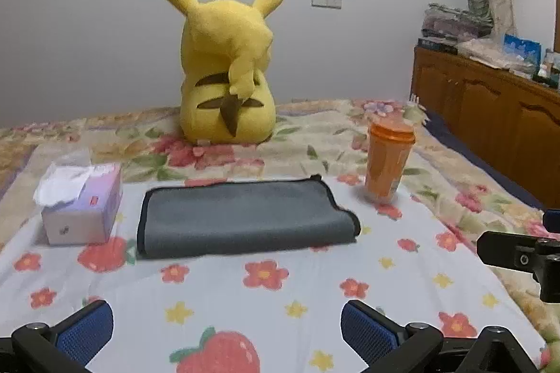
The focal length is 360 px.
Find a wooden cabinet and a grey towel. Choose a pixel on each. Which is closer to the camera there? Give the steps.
Wooden cabinet: pixel (513, 129), depth ≈ 112.5 cm
Grey towel: pixel (245, 216), depth ≈ 51.0 cm
Compare the depths: 51.0 < 112.5
Closer: grey towel
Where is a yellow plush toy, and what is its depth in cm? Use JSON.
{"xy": [226, 81], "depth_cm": 77.1}
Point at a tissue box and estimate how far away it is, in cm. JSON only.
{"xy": [82, 202], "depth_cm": 44.9}
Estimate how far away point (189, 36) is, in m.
0.74
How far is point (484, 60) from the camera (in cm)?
121.7
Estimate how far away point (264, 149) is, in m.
0.80
